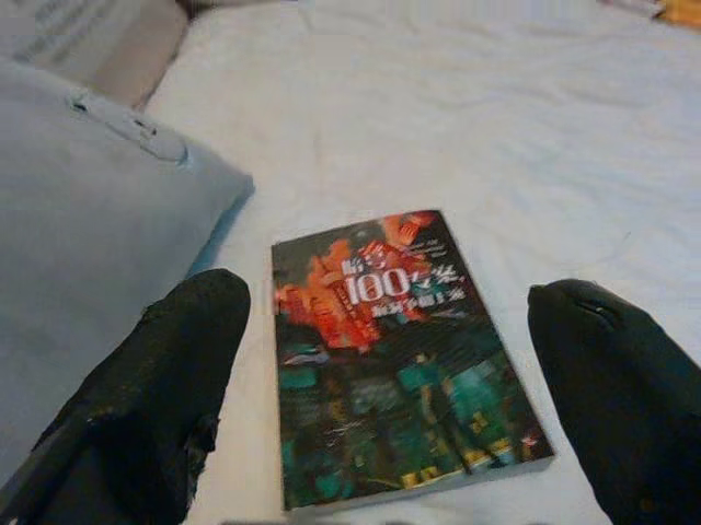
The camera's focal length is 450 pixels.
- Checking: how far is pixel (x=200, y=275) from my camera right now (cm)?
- about 9.5 cm
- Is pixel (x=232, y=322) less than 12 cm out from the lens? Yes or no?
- yes
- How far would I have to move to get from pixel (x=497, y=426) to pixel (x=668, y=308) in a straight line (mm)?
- about 156 mm
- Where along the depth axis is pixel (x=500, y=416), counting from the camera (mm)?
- about 251 mm
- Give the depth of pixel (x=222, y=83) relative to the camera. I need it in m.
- about 0.660 m
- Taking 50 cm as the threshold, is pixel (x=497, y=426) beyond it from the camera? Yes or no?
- no
